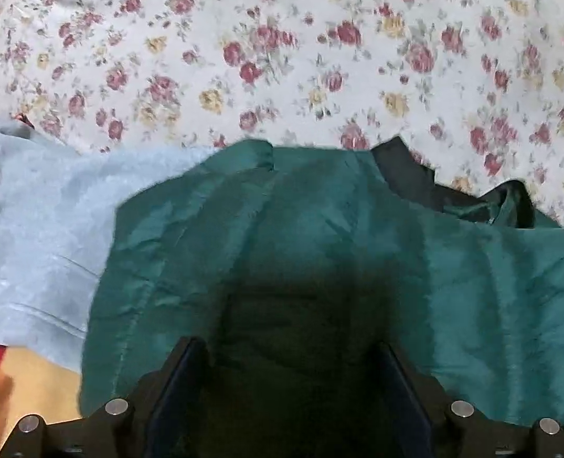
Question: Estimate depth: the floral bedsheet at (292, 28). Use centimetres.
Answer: Its depth is about 28 centimeters.

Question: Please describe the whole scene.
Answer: A dark green padded garment fills much of the view, with a pale blue piece of fabric beside it on the left. Behind them is white cloth printed with pink and yellow flowers. Black gripper parts with metal screws show along the bottom edge.

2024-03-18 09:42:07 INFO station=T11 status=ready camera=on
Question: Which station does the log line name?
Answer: T11

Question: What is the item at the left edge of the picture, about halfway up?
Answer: A pale blue piece of fabric, likely clothing

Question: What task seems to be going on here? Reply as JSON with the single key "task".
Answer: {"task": "handling clothes, possibly folding or picking them up"}

